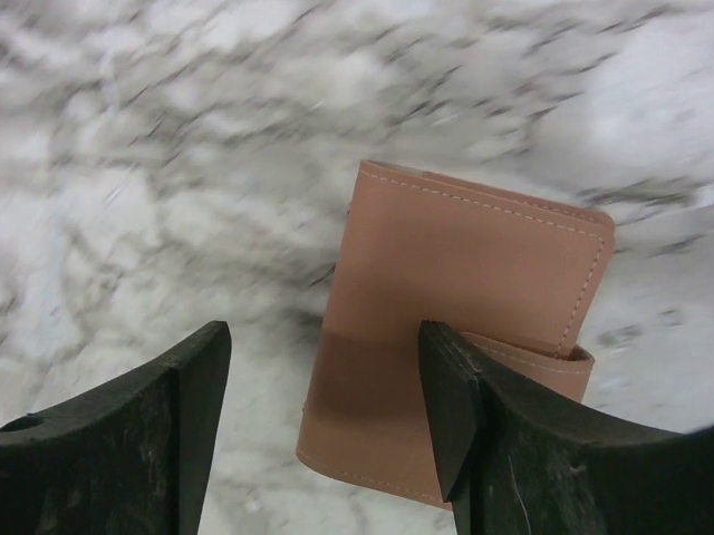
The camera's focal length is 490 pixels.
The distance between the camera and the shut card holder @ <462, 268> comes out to fourteen centimetres.
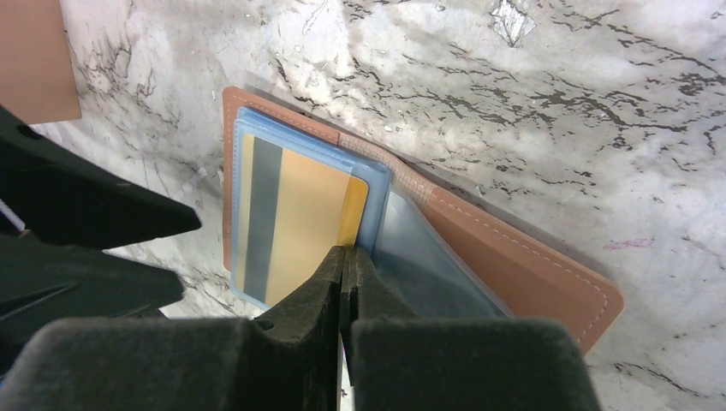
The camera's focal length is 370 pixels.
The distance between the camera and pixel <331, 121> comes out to fourteen centimetres.
